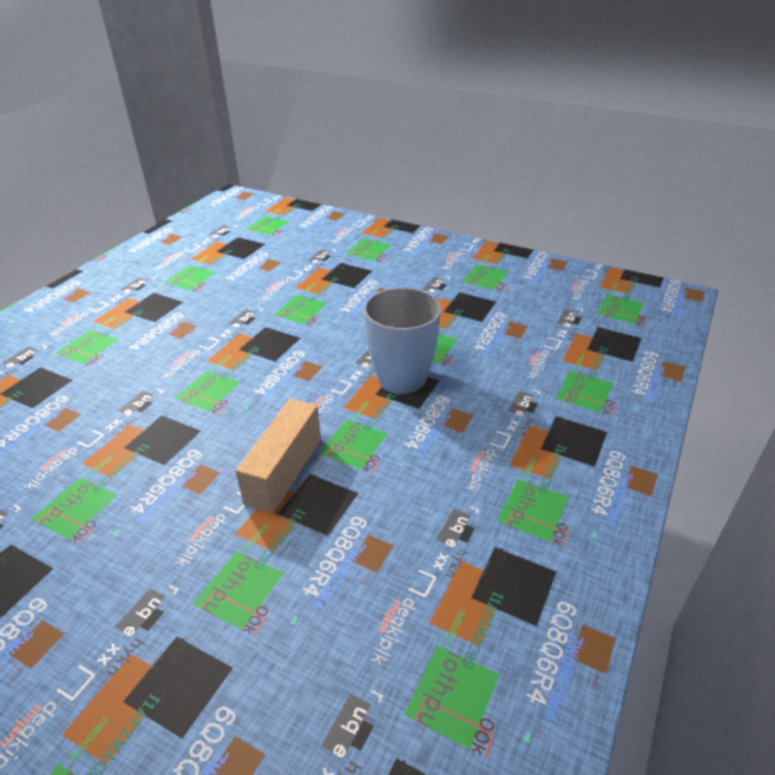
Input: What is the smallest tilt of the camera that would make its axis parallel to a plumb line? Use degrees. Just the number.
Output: 51
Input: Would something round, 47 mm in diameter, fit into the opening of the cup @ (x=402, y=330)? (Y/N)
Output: Y
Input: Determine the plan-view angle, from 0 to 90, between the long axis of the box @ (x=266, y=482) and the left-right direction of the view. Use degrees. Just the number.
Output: 70
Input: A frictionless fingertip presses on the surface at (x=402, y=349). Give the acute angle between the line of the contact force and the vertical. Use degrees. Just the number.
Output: 86
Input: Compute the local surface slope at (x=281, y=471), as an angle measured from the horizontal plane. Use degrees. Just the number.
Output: 89
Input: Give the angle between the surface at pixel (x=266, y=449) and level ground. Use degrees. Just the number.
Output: 0
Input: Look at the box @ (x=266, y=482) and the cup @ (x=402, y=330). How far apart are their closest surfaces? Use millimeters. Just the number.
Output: 106
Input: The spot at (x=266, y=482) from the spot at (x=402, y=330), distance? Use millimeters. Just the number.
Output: 235
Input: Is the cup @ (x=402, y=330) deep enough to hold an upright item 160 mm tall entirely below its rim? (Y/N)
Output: N
